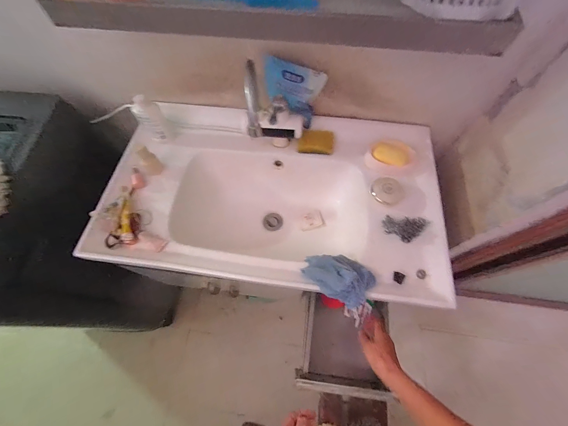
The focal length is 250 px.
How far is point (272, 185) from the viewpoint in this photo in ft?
2.36

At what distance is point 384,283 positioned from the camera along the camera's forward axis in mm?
514

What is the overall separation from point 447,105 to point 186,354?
54.26 inches

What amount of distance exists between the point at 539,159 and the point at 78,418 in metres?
1.86

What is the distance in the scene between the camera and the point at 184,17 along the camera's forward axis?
1.378 feet

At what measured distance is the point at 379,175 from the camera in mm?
634

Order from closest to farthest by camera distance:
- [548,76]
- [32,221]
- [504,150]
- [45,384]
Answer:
1. [548,76]
2. [504,150]
3. [32,221]
4. [45,384]

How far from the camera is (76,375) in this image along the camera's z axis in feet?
3.84

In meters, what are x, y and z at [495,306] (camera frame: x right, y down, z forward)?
(1.001, 0.443, 1.171)

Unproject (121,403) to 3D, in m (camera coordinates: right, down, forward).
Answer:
(-0.784, 0.917, 1.195)

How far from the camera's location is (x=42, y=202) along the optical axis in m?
0.60

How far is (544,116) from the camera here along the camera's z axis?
0.43 metres

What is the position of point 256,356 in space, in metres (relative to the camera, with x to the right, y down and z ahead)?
(-0.130, 0.671, 1.161)

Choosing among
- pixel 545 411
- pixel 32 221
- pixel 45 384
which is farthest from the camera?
pixel 45 384

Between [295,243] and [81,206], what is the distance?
2.006 ft

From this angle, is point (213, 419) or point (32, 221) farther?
point (213, 419)

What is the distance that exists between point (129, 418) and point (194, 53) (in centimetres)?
156.4

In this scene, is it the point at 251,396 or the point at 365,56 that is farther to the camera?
the point at 251,396

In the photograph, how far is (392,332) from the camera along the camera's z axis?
1.13m

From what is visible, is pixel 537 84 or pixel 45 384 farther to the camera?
pixel 45 384

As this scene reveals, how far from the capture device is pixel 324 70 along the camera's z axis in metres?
0.56

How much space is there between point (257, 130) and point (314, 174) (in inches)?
11.17

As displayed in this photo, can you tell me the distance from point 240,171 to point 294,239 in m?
0.25
